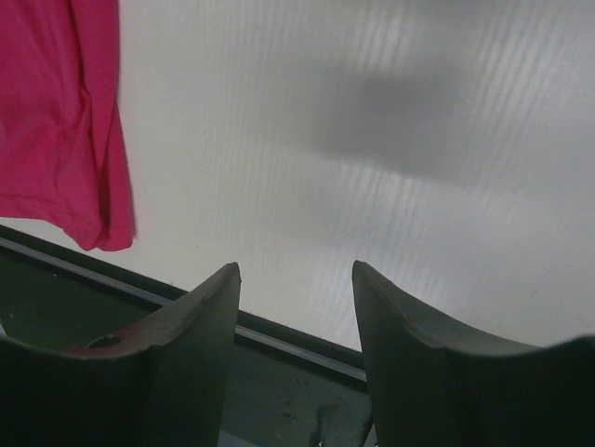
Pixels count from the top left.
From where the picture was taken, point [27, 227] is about 12.2 inches away.
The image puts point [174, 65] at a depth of 8.0 inches.
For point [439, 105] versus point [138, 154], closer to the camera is point [439, 105].
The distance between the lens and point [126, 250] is 11.3 inches.
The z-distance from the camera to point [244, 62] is 7.5 inches.
